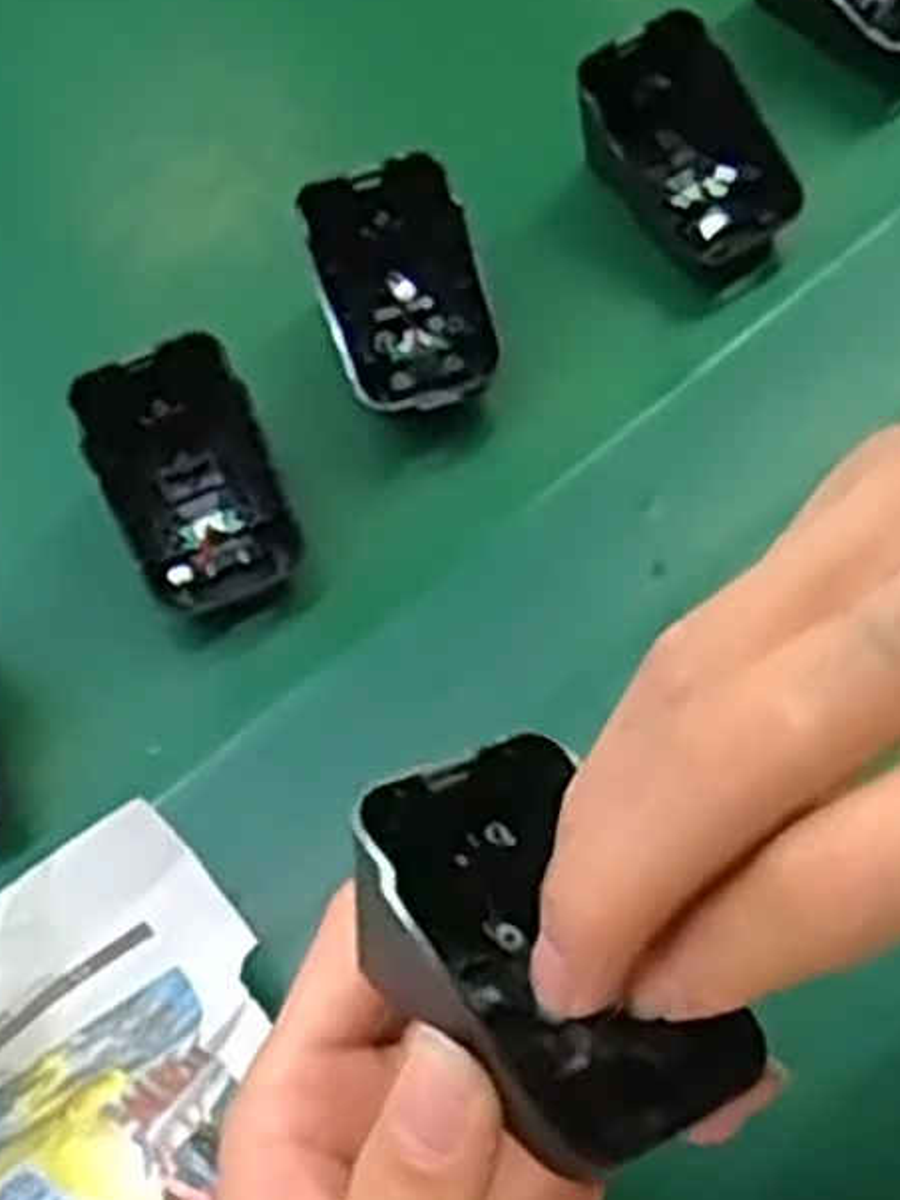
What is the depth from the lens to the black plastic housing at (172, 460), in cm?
41.5
